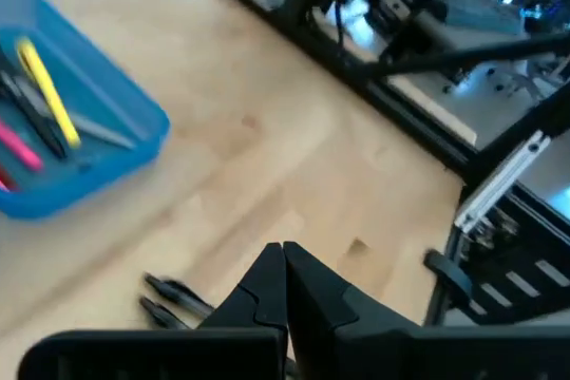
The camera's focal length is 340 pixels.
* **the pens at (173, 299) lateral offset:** 62 millimetres to the left
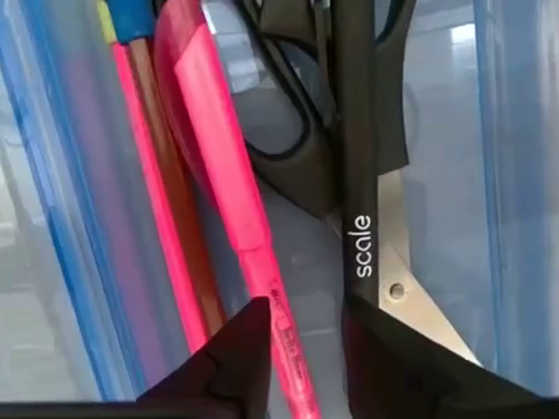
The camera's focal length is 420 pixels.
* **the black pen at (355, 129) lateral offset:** 14 millimetres to the right
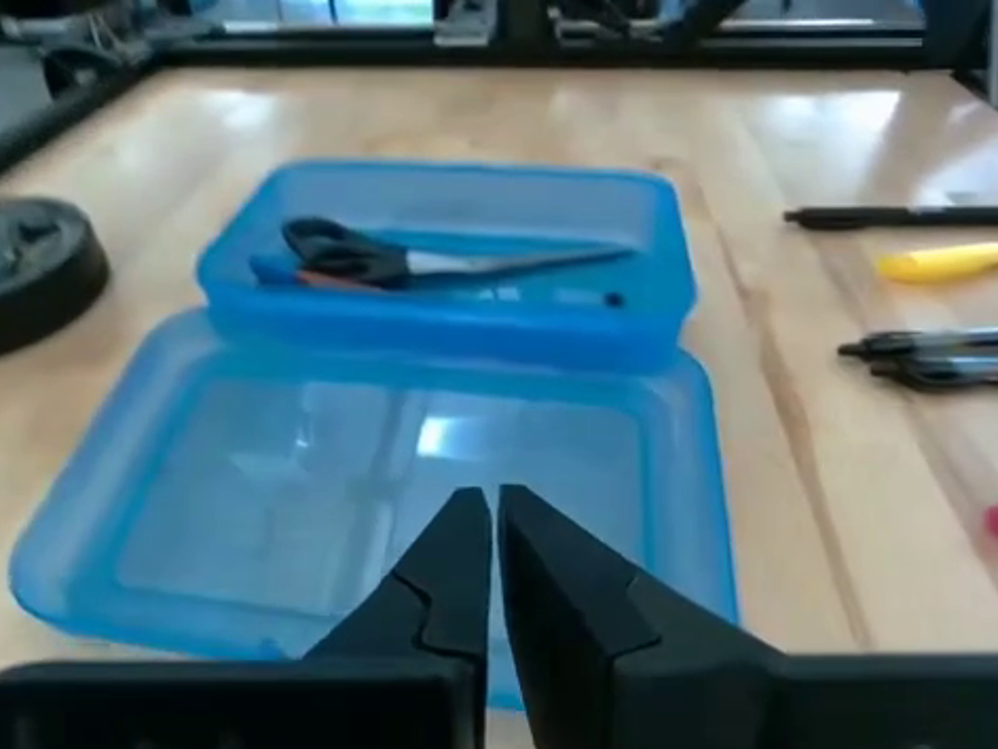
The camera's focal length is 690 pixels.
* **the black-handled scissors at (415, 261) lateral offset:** 13 millimetres to the left
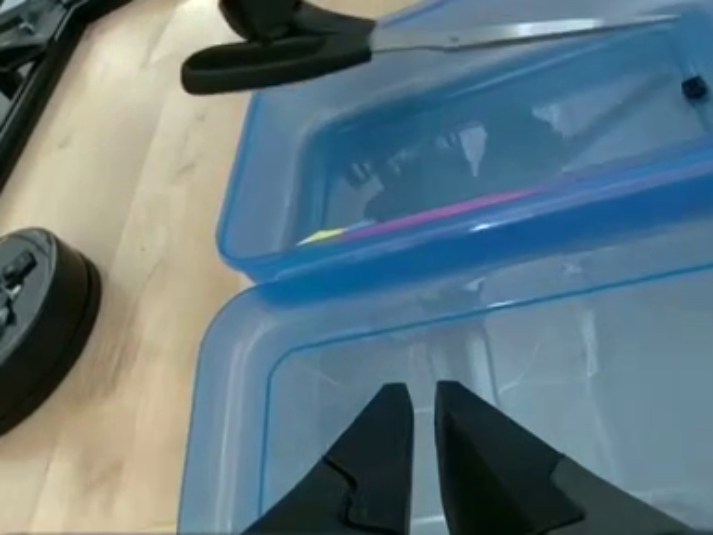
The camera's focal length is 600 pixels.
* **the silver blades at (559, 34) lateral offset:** 81 millimetres to the right
